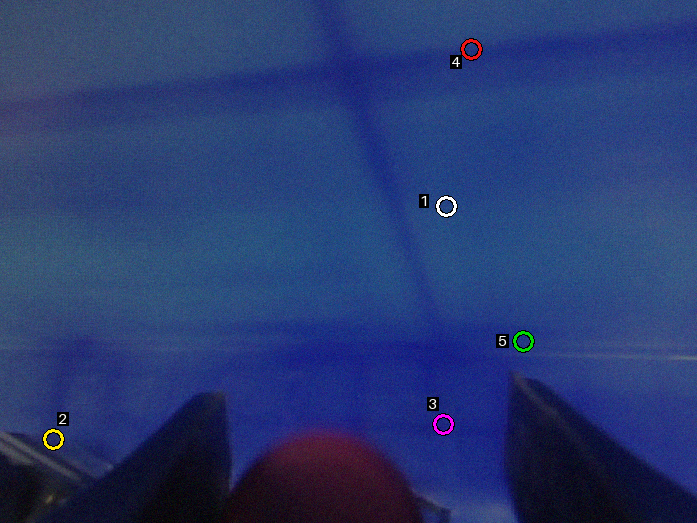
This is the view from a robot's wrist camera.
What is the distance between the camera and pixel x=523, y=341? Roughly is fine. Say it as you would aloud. one hundred eighty-six millimetres
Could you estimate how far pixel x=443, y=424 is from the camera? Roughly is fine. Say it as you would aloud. one hundred eighty-three millimetres
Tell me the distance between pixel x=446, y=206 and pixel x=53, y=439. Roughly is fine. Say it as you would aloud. one hundred sixty-eight millimetres
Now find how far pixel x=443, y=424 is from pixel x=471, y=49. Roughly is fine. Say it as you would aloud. one hundred twenty-seven millimetres
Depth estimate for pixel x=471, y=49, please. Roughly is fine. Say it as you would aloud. eighty-three millimetres
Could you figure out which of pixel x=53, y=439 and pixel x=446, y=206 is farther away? pixel x=53, y=439
